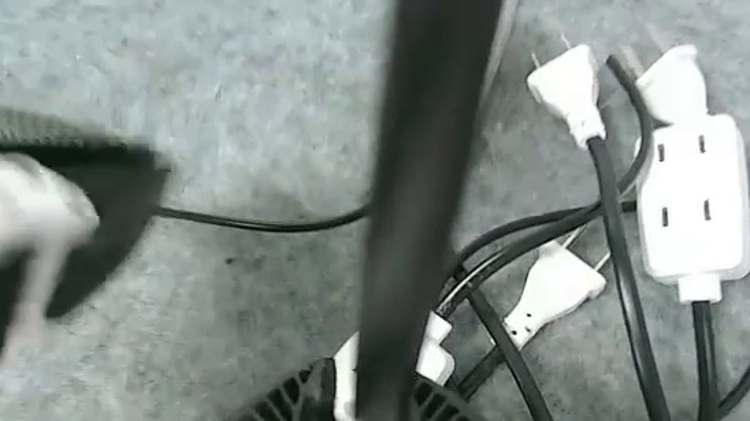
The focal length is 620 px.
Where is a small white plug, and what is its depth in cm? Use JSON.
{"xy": [561, 84], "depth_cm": 21.9}
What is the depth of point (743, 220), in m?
0.185
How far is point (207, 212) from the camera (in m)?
0.236
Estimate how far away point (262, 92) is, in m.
0.247
